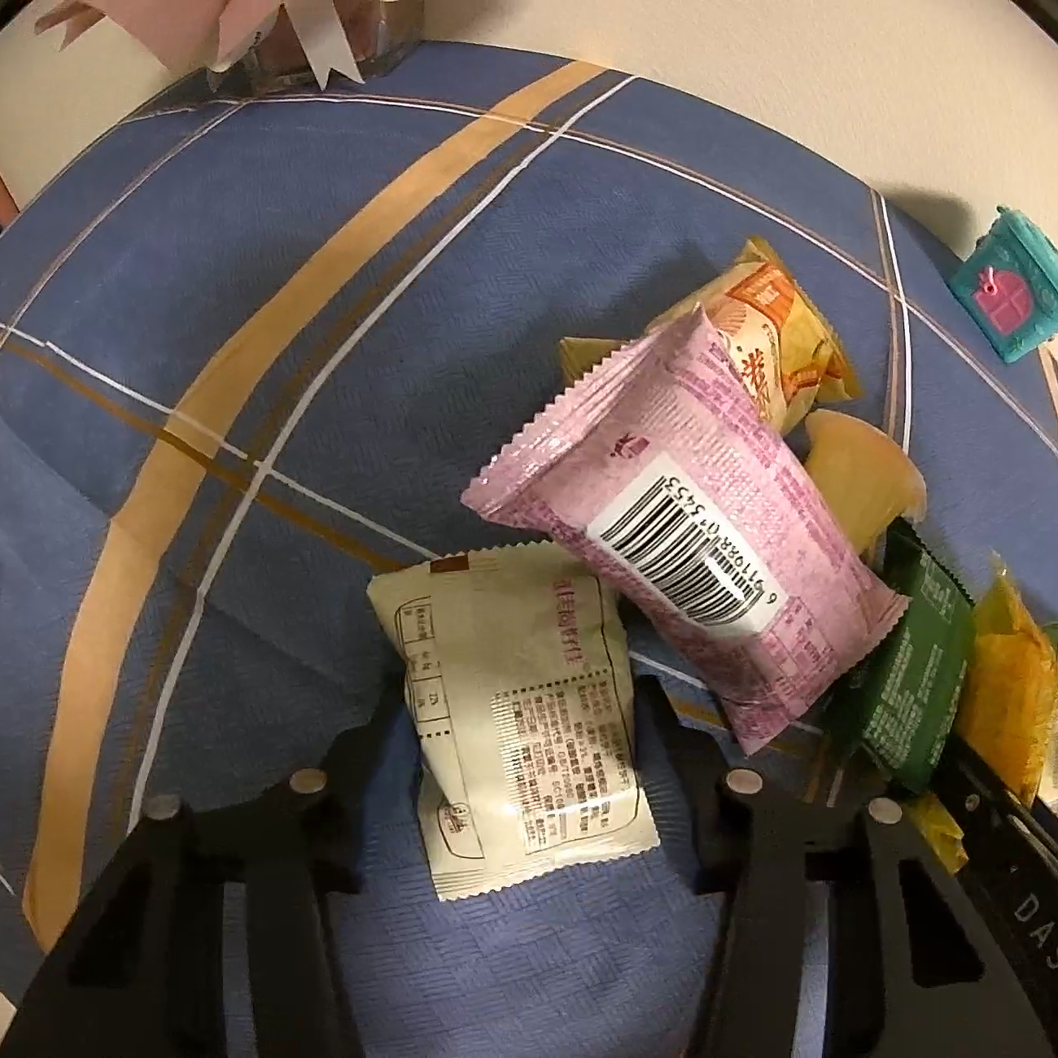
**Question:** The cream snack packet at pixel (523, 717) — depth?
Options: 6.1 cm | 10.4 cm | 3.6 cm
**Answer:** 10.4 cm

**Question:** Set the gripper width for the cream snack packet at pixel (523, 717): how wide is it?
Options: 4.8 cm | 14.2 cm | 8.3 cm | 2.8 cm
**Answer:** 4.8 cm

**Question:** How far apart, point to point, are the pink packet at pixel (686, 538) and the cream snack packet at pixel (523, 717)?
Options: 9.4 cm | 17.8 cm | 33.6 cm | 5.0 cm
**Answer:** 5.0 cm

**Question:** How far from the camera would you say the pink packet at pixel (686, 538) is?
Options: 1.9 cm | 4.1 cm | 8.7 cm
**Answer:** 8.7 cm

